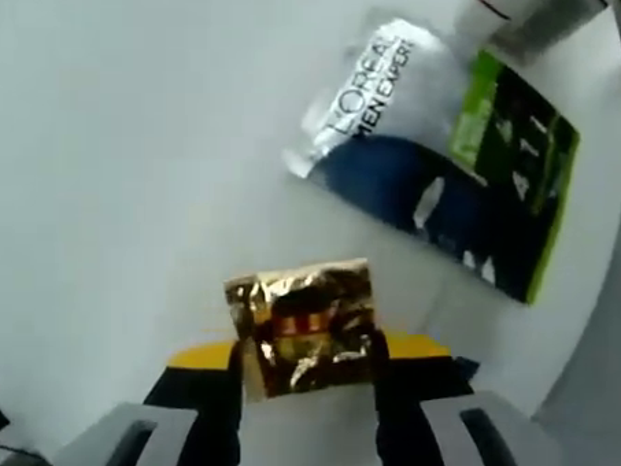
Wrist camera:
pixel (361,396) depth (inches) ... 5.0
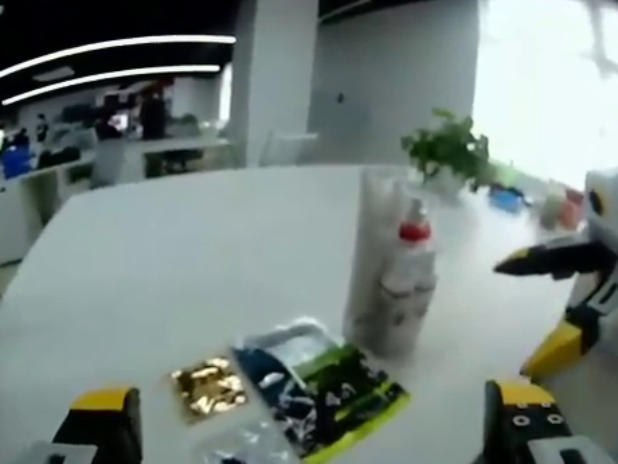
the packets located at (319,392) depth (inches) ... 9.1
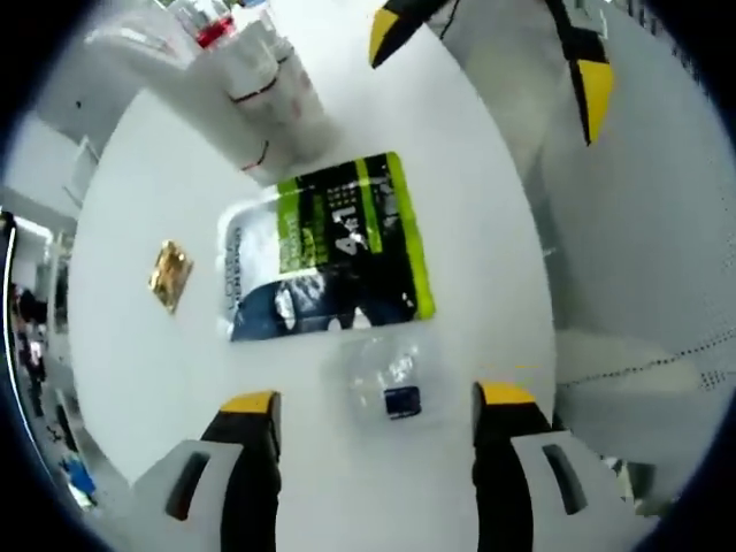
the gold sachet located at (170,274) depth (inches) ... 7.3
